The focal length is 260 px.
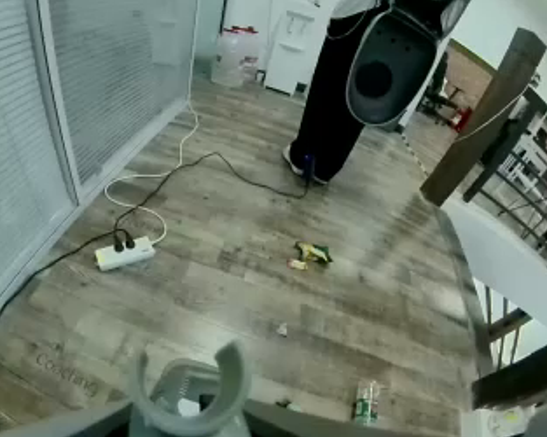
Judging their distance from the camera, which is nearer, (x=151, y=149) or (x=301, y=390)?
(x=301, y=390)

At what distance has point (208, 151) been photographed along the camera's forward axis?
5.227ft

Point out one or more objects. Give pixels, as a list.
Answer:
- grey dustpan handle (194, 408)

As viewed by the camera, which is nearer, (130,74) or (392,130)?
(130,74)

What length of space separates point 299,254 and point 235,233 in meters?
0.298

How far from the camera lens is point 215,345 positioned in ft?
2.535

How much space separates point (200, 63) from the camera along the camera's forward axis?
2836mm

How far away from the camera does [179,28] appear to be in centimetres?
145.1

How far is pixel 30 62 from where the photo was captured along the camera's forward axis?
20.49 inches

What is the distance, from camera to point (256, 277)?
1032 millimetres

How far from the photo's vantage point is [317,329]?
3.167ft

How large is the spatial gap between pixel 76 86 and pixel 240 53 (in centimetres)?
210.6

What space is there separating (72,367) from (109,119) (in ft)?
3.499

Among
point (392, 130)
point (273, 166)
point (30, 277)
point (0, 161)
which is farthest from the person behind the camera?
point (392, 130)

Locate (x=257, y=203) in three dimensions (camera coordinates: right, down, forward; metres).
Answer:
(-0.076, -0.074, 1.363)

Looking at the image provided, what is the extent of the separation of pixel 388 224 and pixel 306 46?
1879mm

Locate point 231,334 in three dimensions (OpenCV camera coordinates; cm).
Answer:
(-12.1, 38.1, 82.1)

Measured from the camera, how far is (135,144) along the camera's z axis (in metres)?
1.365
